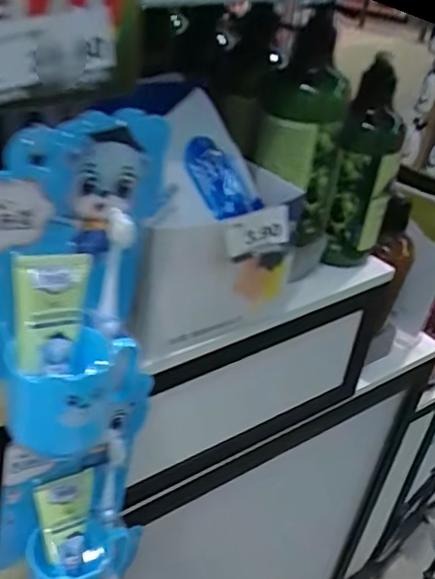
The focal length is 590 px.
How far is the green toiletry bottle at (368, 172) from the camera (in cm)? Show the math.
Endpoints: (386, 53), (344, 267)
Actual size ≈ 22.5 cm
Size in pixels = sqrt((386 - 344)^2 + (267 - 53)^2) = 218 px
Distance = focal length * actual size / size in pixels = 590 * 22.5 / 218 = 60.9 cm
